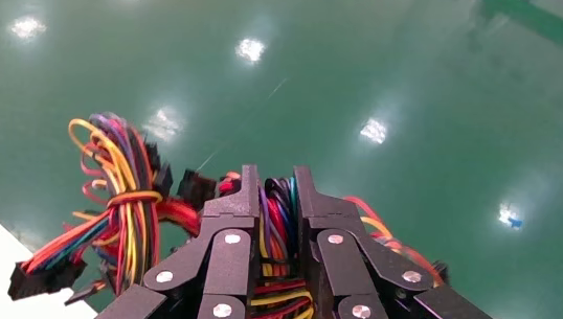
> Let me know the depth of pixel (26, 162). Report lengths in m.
Close to 1.40 m.
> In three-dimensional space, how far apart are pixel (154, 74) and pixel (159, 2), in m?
It's about 0.55 m.
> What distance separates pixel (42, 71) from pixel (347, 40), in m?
~1.60 m
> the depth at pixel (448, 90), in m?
Looks like 2.61 m.
